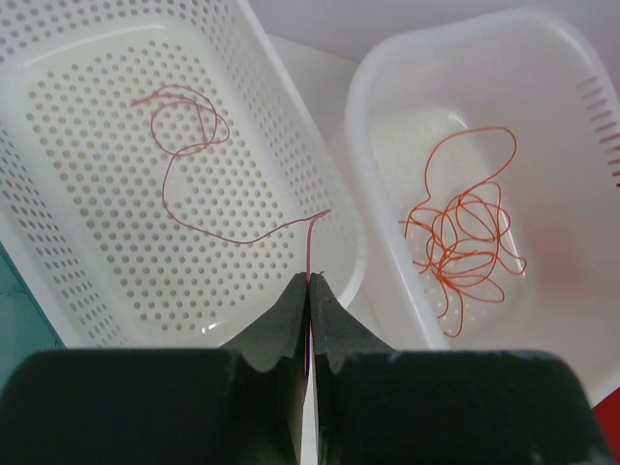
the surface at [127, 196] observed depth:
35.0 cm
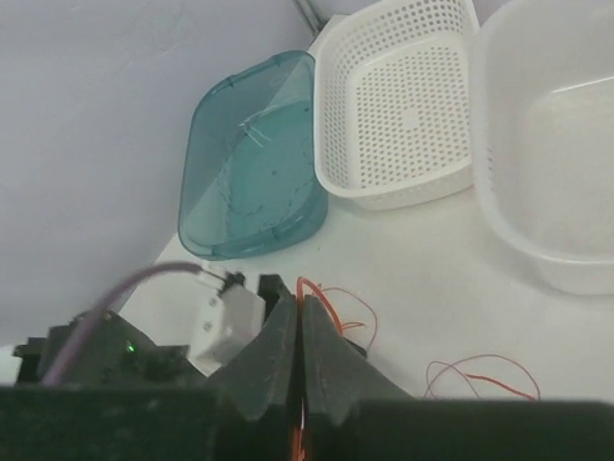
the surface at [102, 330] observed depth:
33.4 cm
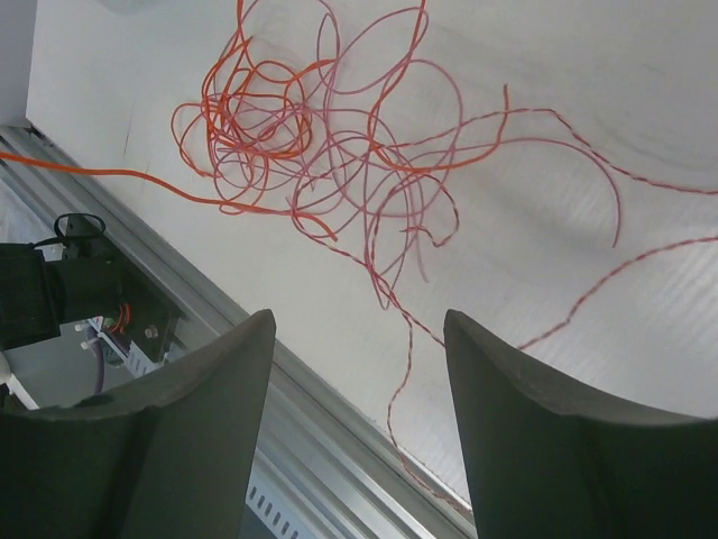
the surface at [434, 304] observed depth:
28.0 cm
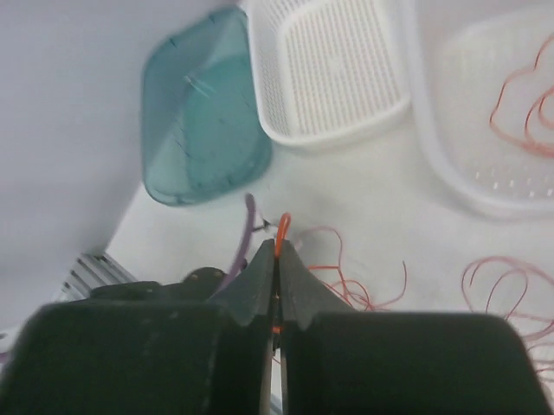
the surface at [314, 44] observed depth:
61.1 cm
